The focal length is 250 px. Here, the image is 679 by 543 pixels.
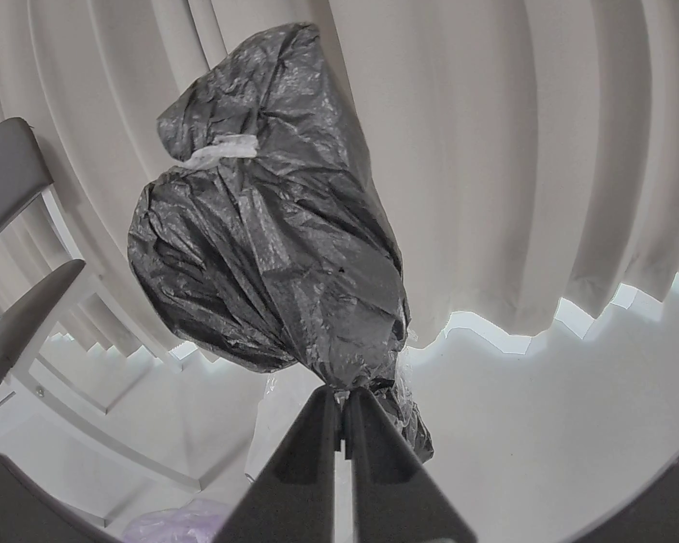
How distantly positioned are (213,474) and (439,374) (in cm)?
51.7

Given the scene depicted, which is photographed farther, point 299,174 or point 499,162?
point 499,162

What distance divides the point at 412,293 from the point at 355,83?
332 mm

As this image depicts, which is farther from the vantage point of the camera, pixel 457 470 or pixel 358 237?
pixel 457 470

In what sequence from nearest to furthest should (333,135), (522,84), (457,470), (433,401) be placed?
(333,135) → (522,84) → (457,470) → (433,401)

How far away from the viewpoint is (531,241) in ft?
1.09

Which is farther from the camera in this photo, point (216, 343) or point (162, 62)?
point (162, 62)

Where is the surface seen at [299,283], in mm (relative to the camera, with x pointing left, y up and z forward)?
(11, -3, 67)

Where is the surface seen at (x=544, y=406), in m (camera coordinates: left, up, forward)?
(-0.378, -0.253, 0.349)

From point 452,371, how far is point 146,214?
1.811 ft

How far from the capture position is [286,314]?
0.224 ft

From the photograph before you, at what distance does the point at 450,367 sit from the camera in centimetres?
48.3

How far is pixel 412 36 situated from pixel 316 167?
0.29 metres

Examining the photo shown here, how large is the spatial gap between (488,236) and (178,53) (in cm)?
52.6

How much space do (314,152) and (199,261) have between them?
0.05m

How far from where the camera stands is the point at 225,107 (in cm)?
5.5

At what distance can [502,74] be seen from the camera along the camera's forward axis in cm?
23.2

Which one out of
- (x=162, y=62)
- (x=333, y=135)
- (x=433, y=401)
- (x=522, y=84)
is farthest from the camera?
(x=433, y=401)

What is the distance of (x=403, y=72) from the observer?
0.23m

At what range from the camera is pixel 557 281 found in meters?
0.35

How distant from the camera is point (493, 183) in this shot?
331 millimetres

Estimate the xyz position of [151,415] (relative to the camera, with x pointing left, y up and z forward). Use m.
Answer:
(0.522, -0.409, 0.542)

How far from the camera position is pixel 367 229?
0.242ft
